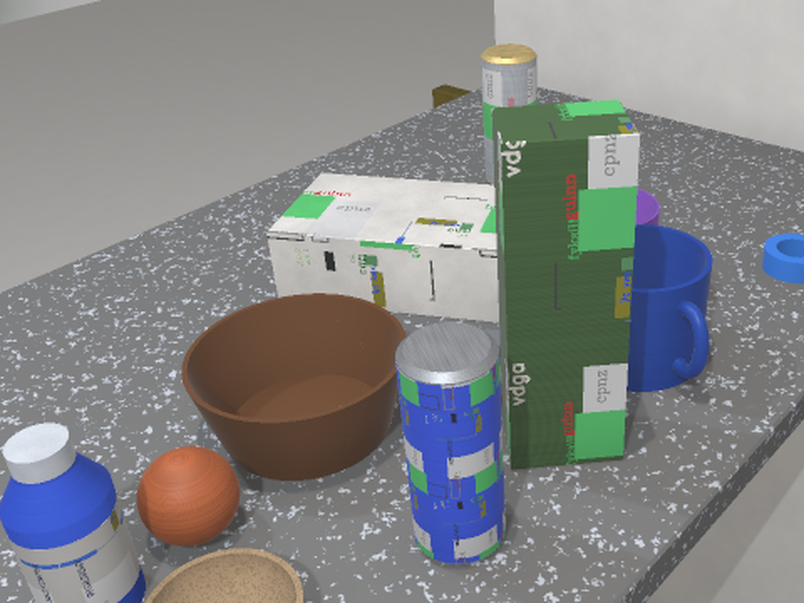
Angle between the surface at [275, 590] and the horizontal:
51°
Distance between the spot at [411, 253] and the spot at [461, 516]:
10.6 inches
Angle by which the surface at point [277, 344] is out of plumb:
15°
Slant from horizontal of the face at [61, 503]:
58°
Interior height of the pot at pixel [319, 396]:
2.3 inches
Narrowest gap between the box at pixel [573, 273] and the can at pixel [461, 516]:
1.4 inches
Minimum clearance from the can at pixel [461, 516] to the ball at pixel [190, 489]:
4.0 inches
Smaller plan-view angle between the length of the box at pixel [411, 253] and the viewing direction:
69°
